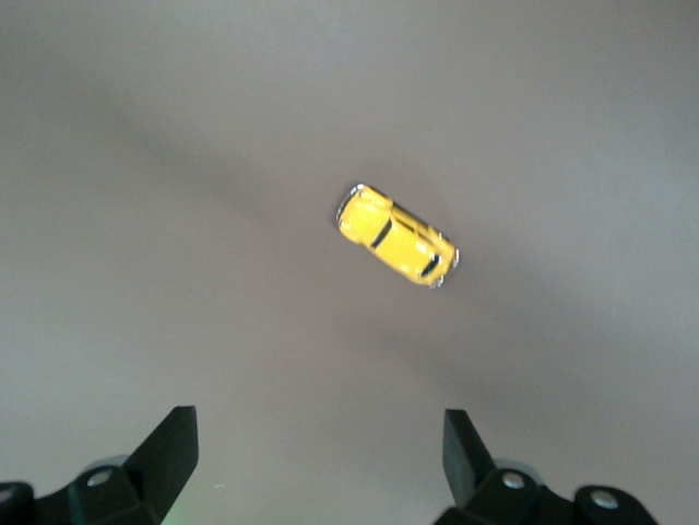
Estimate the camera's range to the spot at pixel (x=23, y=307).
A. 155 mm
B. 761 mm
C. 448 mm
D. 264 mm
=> C
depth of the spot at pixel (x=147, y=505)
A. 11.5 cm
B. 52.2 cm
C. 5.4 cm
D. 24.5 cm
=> A
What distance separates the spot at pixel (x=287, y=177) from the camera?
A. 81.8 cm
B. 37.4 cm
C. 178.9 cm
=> B
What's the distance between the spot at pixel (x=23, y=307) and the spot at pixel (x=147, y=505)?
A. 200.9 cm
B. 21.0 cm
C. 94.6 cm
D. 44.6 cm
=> D
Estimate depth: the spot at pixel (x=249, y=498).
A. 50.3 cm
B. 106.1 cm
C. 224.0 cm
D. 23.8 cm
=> A
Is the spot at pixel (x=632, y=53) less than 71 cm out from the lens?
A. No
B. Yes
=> B
